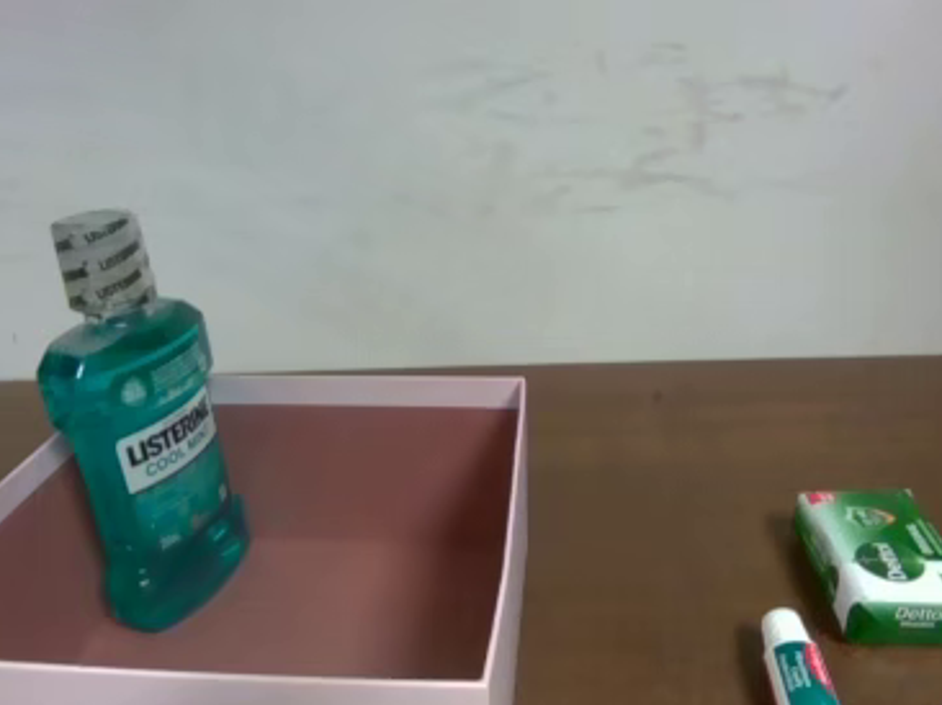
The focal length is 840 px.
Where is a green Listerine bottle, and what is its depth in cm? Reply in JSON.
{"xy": [129, 361], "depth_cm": 31.8}
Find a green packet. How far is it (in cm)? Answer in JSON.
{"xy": [907, 595], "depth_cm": 34.0}
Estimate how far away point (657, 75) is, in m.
0.533
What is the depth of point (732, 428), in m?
0.532
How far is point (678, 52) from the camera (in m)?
0.526
